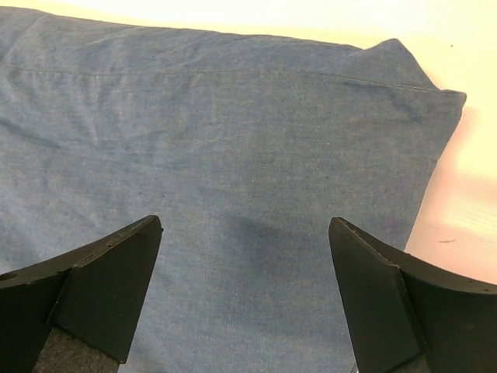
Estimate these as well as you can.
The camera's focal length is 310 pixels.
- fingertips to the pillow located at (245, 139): 7.2 centimeters
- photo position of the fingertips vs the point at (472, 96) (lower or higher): lower
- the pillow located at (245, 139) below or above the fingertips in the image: above
